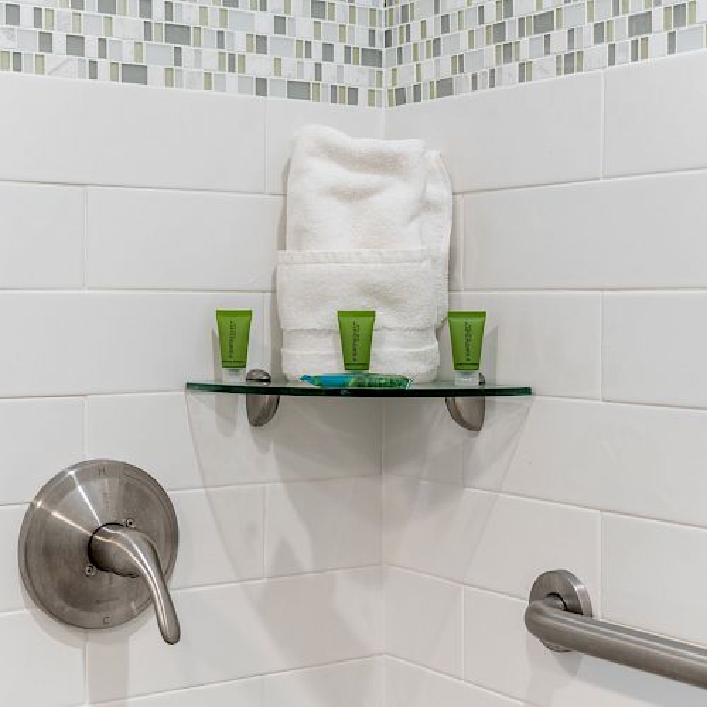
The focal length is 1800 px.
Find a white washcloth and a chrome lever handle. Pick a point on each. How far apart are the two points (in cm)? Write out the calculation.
White washcloth: at (365, 250), depth ≈ 182.5 cm
Chrome lever handle: at (136, 564), depth ≈ 173.6 cm
Gap in the image plane ≈ 38.0 cm
Depth gap = 182.5 − 173.6 = 8.9 cm
Distance = √(gap in the image plane² + depth gap²) = √(38.0² + 8.9²) = 39.0 cm
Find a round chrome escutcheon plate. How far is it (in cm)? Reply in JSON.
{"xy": [74, 533], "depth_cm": 178.9}
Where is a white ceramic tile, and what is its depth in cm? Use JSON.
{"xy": [243, 634], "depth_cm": 191.3}
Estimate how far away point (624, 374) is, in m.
1.722
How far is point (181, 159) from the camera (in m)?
1.853
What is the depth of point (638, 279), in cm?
170.8
